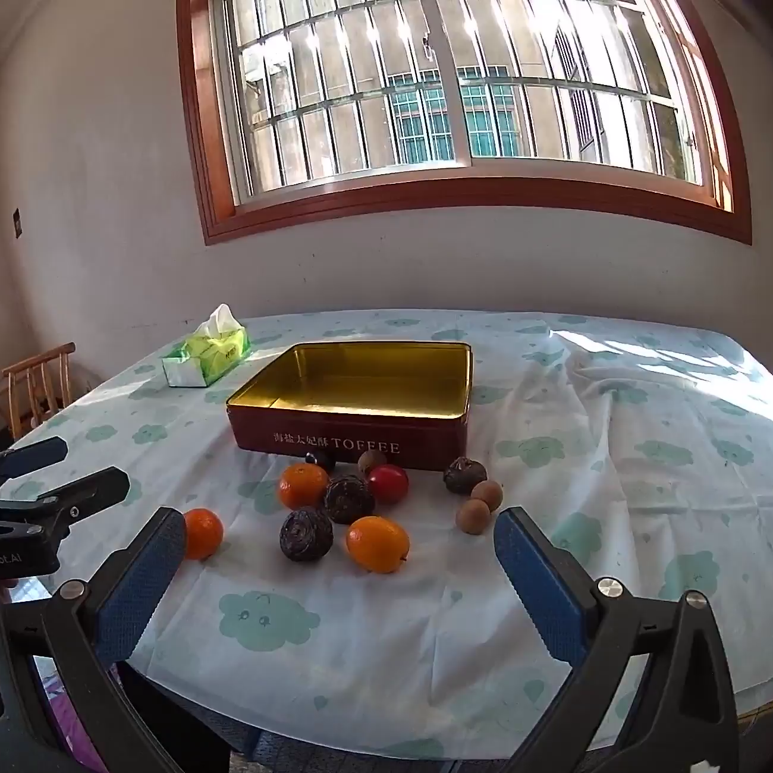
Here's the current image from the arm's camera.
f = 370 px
Towing the green tissue pack and the red cherry tomato seen at (387, 478) away from the lens together, is the red cherry tomato seen at (387, 478) the trailing one? Format: JSON
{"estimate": "yes"}
In a Ken Burns effect going from the red cherry tomato seen at (387, 478) to the green tissue pack, does the view drift left or right? Format: JSON
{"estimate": "left"}
Which vertical edge of the picture, right or left, is furthest from the green tissue pack? Format: JSON
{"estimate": "right"}
With depth measured from the camera, does `depth(the brighter orange seen at (377, 543)) > depth(the green tissue pack)` hold? Format: JSON
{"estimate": "no"}
Which would use up less space in a suitcase: the red cherry tomato seen at (387, 478) or the green tissue pack? Format: JSON
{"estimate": "the red cherry tomato"}
For a close-range photo scan at the same distance, which of the red cherry tomato seen at (387, 478) or the green tissue pack would take more shots to cover completely? Format: JSON
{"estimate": "the green tissue pack"}
